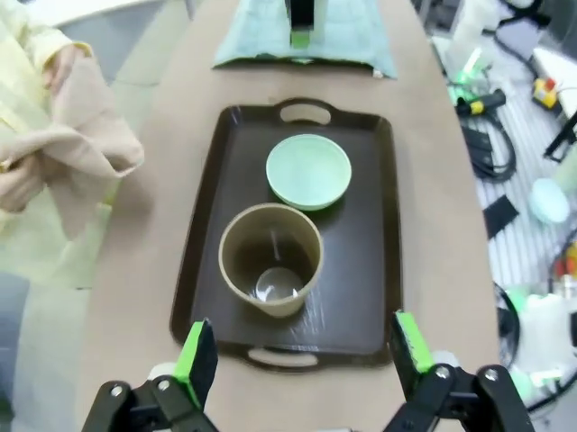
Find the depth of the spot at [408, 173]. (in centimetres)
about 49.7 cm
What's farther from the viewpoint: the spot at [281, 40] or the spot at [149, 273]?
the spot at [281, 40]
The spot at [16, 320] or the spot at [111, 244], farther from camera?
the spot at [16, 320]
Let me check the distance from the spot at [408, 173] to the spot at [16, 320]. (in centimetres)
about 185.8 cm
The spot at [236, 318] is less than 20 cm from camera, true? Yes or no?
no
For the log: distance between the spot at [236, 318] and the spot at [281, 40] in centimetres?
about 56.8 cm
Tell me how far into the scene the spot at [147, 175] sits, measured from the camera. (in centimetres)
about 50.2 cm
